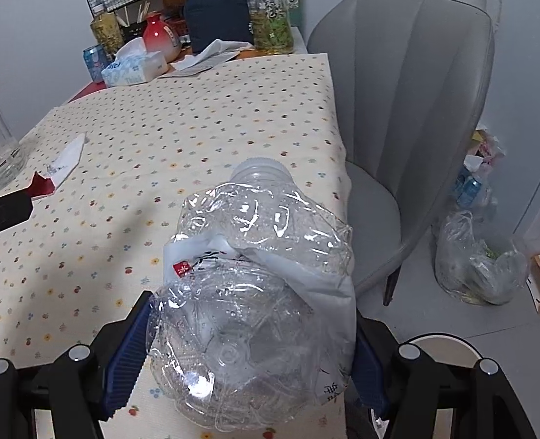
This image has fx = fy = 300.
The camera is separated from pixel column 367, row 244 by five hundred eighty-five millimetres.
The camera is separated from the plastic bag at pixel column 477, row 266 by seven hundred eighty-three millimetres.
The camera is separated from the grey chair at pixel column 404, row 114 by five hundred seventy-one millimetres.
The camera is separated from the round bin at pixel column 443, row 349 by four hundred sixty-four millimetres.
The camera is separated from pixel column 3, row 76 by nine hundred twenty-one millimetres.
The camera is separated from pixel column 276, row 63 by five hundred twenty millimetres.
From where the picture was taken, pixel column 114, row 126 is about four hundred forty millimetres away.
